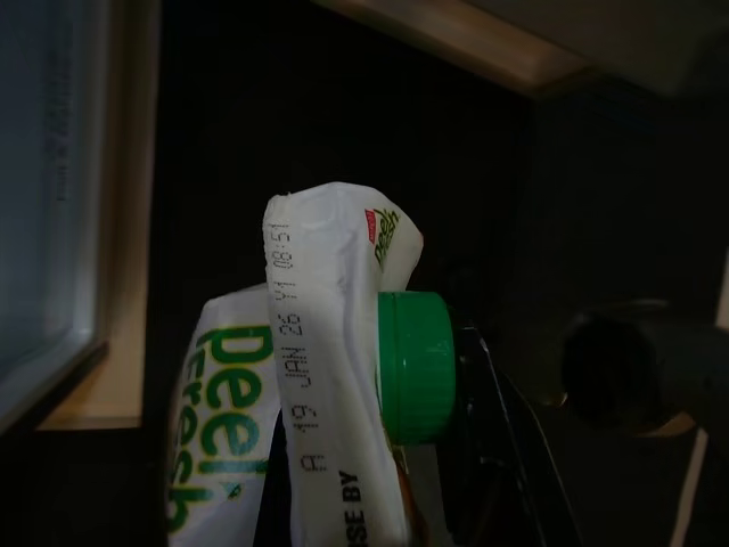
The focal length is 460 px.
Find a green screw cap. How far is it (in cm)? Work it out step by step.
Position in the image: (417, 365)
Edge pixels: (417, 292), (417, 443)
Size in pixels = 443 - 292 = 151 px
True size: about 2.5 cm
Depth = focal length * true size / size in pixels = 460 * 2.5 / 151 = 7.6 cm
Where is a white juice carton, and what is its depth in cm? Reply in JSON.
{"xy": [318, 388], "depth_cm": 6.8}
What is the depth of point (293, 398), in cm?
6.7
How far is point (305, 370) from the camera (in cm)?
6.9
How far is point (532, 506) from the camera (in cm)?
6.1
